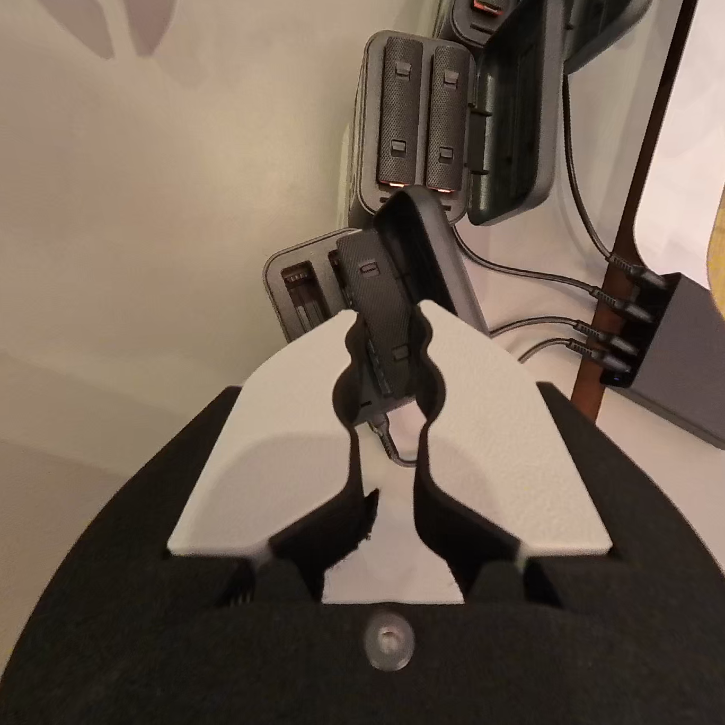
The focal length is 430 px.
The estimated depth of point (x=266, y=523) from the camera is 7 cm.
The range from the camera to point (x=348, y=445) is 8 cm.
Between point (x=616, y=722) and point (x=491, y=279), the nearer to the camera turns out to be point (x=616, y=722).
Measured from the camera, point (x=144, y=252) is 21 cm away.
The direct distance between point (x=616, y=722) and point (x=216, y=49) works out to 27 cm.
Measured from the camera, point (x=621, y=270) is 22 cm away.
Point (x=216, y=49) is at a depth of 20 cm.
